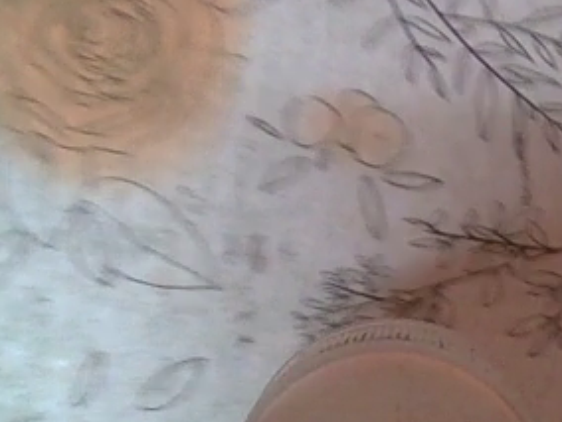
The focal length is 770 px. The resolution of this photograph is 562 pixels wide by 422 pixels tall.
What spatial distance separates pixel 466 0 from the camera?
11.7 cm

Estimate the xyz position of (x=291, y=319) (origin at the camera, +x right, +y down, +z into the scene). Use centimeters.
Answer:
(0.2, 1.7, 12.0)

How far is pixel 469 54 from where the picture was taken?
11.7 centimetres

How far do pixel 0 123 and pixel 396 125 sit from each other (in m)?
0.064

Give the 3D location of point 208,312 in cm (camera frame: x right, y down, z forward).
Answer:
(-1.1, 1.6, 12.2)

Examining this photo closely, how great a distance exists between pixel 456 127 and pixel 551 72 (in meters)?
0.017

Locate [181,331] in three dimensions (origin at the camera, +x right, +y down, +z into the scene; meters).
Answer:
(-0.015, 0.019, 0.123)

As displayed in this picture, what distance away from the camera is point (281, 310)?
4.73 inches

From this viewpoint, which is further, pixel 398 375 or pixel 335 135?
pixel 335 135

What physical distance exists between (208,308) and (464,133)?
48mm

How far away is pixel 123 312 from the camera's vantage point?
125 mm

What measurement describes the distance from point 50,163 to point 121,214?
1.5 cm

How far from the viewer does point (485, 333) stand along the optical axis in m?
0.114

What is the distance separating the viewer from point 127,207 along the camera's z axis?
12.6 centimetres

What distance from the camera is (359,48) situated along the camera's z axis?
120mm

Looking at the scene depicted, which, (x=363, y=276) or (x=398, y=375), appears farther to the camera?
(x=363, y=276)

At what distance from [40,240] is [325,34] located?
0.184 ft

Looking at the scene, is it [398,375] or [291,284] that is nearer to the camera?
[398,375]

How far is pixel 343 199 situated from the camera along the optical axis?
119 mm

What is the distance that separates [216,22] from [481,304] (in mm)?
61

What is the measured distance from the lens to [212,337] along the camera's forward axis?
0.122m
